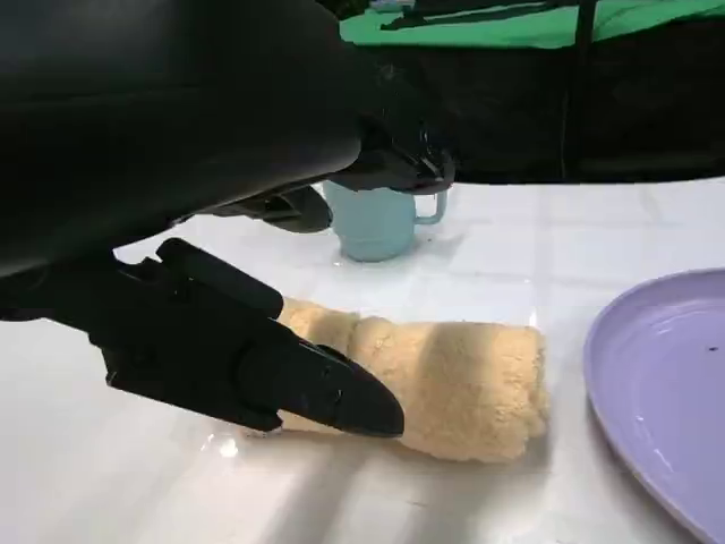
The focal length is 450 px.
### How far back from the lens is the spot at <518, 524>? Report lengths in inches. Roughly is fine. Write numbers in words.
seven inches

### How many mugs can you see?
Just one

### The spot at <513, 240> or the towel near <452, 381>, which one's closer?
the towel near <452, 381>

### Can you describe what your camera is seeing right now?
Black gripper parts reach over a white tabletop that holds a folded tan towel, a light blue mug and a purple plate.

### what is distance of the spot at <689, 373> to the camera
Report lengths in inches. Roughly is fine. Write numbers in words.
nine inches

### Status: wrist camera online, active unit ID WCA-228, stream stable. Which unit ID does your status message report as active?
The active unit ID is WCA-228.

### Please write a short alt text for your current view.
A dark robotic gripper hovers above items on a shiny white table.

